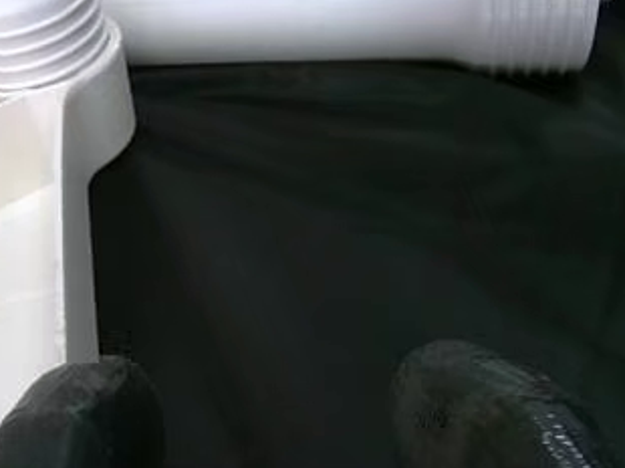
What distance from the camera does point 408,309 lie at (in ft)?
0.723

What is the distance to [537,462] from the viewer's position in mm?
70

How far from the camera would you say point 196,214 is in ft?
0.833

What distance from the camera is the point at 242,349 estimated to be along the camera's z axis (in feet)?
0.698

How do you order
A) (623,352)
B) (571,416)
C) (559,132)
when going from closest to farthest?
1. (571,416)
2. (623,352)
3. (559,132)

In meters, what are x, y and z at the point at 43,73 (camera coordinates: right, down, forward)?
(-0.085, -0.051, 0.255)

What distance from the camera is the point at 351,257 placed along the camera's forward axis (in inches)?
9.23

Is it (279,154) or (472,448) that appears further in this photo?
(279,154)

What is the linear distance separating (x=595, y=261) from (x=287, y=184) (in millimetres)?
92

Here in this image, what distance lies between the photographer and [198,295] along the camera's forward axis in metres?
0.228

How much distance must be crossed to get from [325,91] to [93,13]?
0.085m

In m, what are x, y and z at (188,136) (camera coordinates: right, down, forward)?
(-0.044, -0.034, 0.286)

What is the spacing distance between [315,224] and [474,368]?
0.517ft

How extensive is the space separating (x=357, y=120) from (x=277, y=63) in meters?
0.053

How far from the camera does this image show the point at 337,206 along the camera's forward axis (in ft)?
0.822

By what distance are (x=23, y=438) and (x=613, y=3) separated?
315mm

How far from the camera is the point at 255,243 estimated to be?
9.52 inches

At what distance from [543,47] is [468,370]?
22.3 cm

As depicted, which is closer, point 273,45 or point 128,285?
point 128,285

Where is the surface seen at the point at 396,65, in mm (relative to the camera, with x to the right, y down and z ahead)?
(29, -61, 311)

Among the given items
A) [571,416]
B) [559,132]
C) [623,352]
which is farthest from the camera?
[559,132]

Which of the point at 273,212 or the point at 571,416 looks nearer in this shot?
the point at 571,416

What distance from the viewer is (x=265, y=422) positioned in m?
0.195
